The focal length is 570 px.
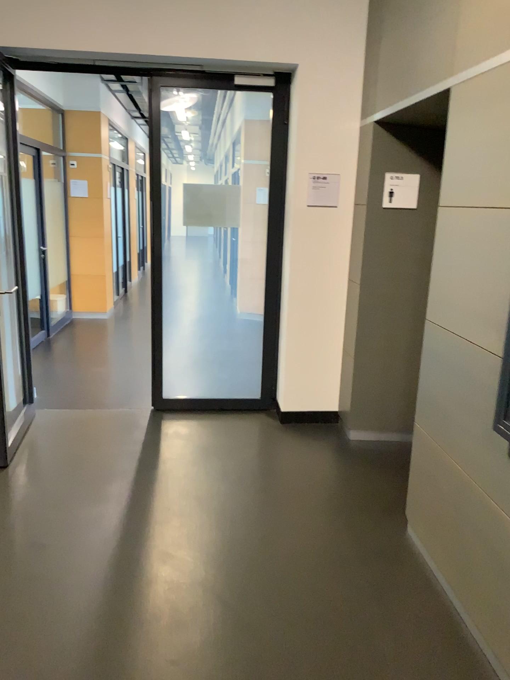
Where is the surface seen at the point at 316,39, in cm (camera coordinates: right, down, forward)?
(40, -188, 362)

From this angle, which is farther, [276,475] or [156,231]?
[156,231]

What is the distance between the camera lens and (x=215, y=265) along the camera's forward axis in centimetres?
419

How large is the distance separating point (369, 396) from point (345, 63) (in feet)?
7.19

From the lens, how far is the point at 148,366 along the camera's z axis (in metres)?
4.36

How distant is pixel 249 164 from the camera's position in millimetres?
4027

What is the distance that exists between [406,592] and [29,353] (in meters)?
3.63

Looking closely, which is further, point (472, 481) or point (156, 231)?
point (156, 231)

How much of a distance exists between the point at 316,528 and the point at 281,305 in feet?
5.66

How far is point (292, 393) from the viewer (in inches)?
165

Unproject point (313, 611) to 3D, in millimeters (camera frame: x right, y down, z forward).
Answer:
(238, 1112, 2260)

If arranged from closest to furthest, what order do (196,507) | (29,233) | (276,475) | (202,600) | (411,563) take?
(202,600)
(411,563)
(196,507)
(276,475)
(29,233)

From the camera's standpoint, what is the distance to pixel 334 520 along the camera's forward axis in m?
2.90

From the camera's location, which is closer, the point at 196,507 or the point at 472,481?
the point at 472,481

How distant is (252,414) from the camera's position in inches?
170

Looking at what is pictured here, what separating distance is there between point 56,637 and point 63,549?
540 mm

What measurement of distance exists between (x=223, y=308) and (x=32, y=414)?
5.12 feet

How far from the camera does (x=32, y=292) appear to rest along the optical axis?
4141 millimetres

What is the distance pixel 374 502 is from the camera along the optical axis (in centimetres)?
309

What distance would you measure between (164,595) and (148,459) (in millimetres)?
1254

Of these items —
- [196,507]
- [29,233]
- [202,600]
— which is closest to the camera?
[202,600]

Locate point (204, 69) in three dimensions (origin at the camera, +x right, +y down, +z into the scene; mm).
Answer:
(-323, -1722, 3697)

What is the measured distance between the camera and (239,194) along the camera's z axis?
4.05 m
